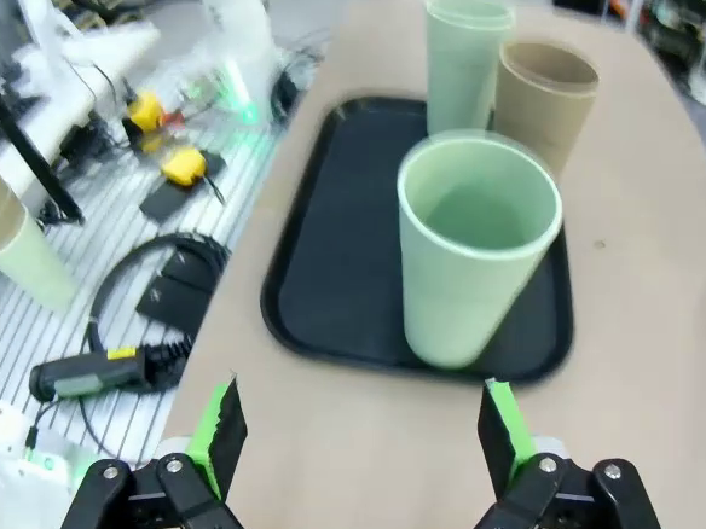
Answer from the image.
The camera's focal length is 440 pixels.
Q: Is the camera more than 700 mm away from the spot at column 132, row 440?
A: No
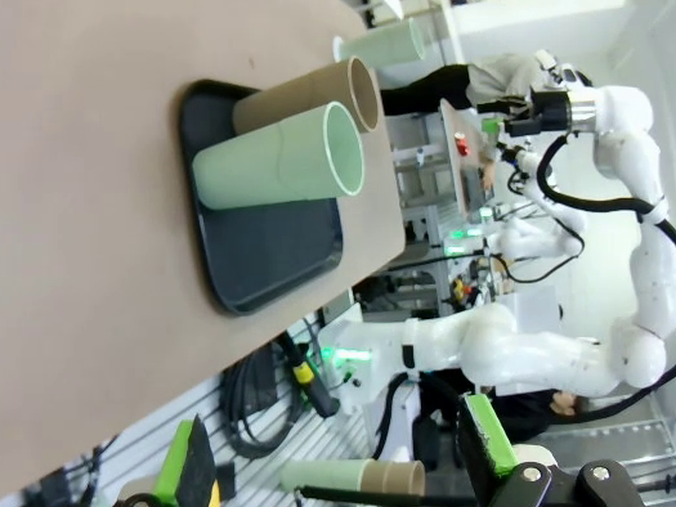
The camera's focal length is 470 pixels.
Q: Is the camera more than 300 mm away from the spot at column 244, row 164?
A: Yes
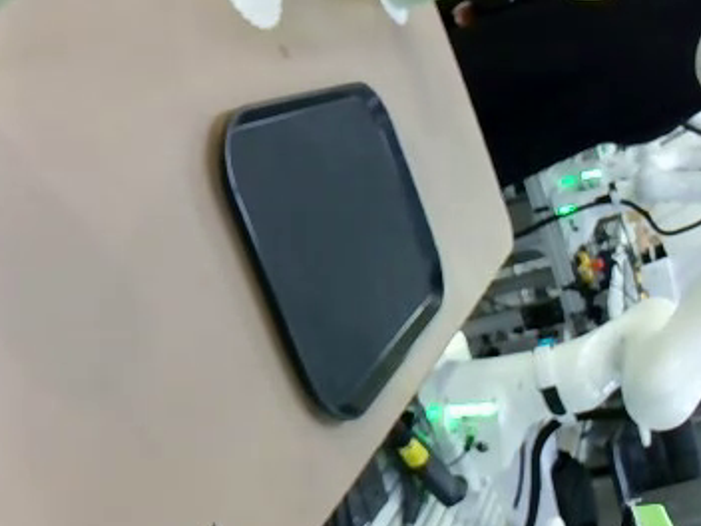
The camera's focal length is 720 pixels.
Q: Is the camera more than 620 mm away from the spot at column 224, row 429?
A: No
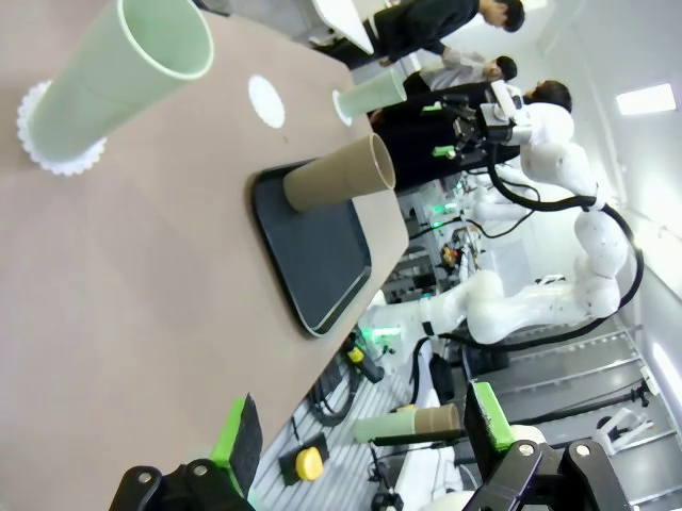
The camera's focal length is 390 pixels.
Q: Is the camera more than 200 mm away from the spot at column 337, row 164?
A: Yes
